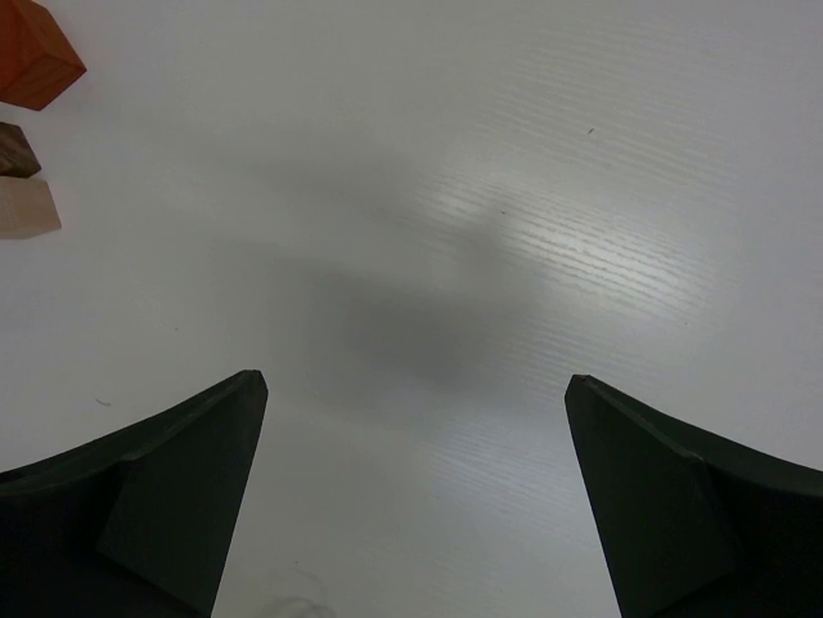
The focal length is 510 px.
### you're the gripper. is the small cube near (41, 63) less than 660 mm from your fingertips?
yes

